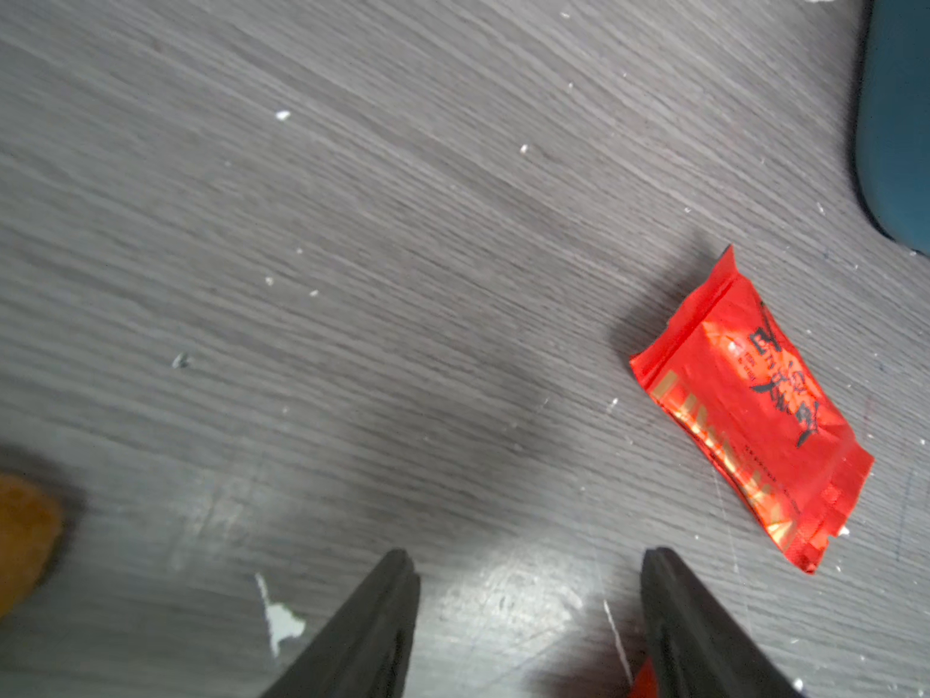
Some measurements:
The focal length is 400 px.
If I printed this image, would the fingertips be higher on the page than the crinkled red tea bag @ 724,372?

no

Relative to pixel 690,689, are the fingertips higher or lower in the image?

higher

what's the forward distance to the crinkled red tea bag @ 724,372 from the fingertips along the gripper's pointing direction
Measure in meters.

0.049 meters

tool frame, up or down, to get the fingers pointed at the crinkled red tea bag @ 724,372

up

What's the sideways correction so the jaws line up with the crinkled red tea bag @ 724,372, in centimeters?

right: 6.6 centimeters

